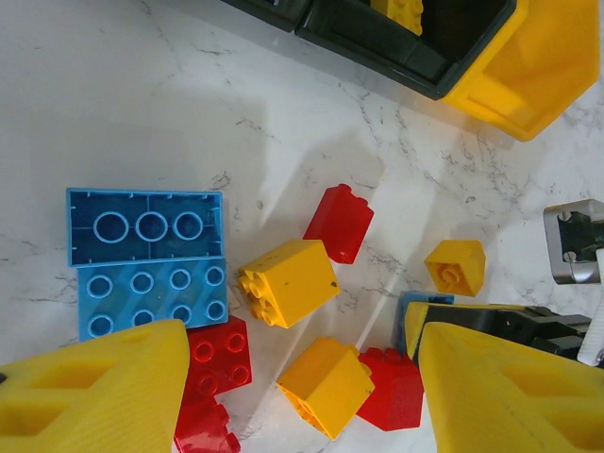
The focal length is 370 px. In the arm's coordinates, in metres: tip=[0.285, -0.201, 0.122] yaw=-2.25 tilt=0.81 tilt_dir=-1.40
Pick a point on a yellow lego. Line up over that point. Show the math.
Yellow lego: at (286, 283)
Going straight down, the gripper lands at: (194, 297)
Error right in the image ~ 0.043 m
Error up in the image ~ 0.006 m
Image right, in the arm's axes = (cos(yaw), sin(yaw)) = (cos(-2.25), sin(-2.25)) = (-0.628, -0.778)
Image up, in the arm's axes = (-sin(yaw), cos(yaw)) = (0.778, -0.628)
Move = error right * image right + error up * image up = 0.043 * (-0.628, -0.778) + 0.006 * (0.778, -0.628) = (-0.022, -0.037) m
Goal = tip + move = (0.285, -0.201) + (-0.022, -0.037) = (0.263, -0.238) m
Distance to move = sqrt((-0.022)**2 + (-0.037)**2) = 0.043 m
Lined up before the move (within 0.02 m)? 0.043 >= 0.02, so no
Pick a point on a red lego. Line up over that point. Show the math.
Red lego: at (343, 217)
Going straight down, the gripper lands at: (194, 297)
Error right in the image ~ 0.091 m
Error up in the image ~ 0.042 m
Image right, in the arm's axes = (cos(yaw), sin(yaw)) = (cos(-2.25), sin(-2.25)) = (-0.628, -0.778)
Image up, in the arm's axes = (-sin(yaw), cos(yaw)) = (0.778, -0.628)
Move = error right * image right + error up * image up = 0.091 * (-0.628, -0.778) + 0.042 * (0.778, -0.628) = (-0.024, -0.097) m
Goal = tip + move = (0.285, -0.201) + (-0.024, -0.097) = (0.261, -0.298) m
Distance to move = sqrt((-0.024)**2 + (-0.097)**2) = 0.100 m
Lined up before the move (within 0.02 m)? 0.100 >= 0.02, so no
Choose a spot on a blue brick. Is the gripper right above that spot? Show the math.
Blue brick: at (116, 226)
Going straight down, the gripper lands at: (194, 297)
Error right in the image ~ -0.034 m
Error up in the image ~ 0.032 m
Image right, in the arm's axes = (cos(yaw), sin(yaw)) = (cos(-2.25), sin(-2.25)) = (-0.628, -0.778)
Image up, in the arm's axes = (-sin(yaw), cos(yaw)) = (0.778, -0.628)
Move = error right * image right + error up * image up = -0.034 * (-0.628, -0.778) + 0.032 * (0.778, -0.628) = (0.046, 0.006) m
Goal = tip + move = (0.285, -0.201) + (0.046, 0.006) = (0.331, -0.195) m
Distance to move = sqrt(0.046**2 + 0.006**2) = 0.046 m
Lined up (within 0.02 m)? 0.046 >= 0.02, so no
